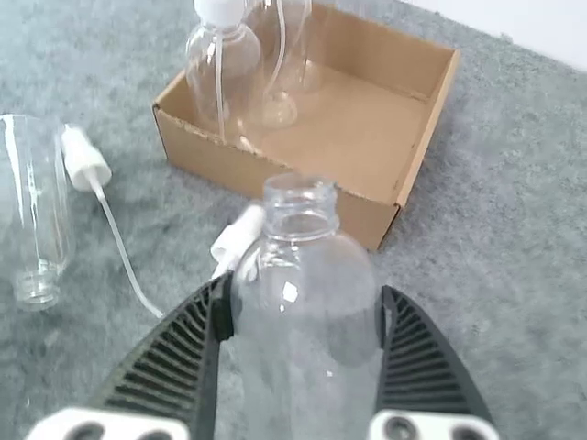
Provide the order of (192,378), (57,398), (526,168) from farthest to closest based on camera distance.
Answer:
(526,168), (57,398), (192,378)

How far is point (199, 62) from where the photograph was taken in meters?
0.232

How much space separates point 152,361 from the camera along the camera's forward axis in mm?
94

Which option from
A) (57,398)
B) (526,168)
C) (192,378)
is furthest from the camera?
(526,168)

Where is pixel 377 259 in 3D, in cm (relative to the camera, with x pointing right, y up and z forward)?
(4.6, -2.4, 25.1)

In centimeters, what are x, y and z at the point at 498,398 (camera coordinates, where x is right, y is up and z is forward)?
(10.1, -9.1, 21.3)

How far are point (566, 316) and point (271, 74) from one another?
25.0cm

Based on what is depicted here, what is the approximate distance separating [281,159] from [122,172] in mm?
105

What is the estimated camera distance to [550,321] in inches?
9.34

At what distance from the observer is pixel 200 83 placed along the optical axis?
9.60 inches

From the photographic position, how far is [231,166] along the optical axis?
253 mm

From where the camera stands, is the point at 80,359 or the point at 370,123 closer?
the point at 80,359

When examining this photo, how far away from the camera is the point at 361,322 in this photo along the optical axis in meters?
0.122

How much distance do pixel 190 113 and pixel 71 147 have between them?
0.078 metres

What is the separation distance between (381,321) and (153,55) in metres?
0.311

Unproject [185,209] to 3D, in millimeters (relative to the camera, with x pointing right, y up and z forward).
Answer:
(-73, 7, 261)

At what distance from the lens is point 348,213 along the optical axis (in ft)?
0.797

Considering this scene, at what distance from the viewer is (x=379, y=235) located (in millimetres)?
246

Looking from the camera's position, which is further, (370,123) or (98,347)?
(370,123)

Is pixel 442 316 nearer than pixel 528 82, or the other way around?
pixel 442 316

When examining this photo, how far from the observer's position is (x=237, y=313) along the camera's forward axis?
0.124m

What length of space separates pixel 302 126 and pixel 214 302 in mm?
211

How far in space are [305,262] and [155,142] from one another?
0.692 feet
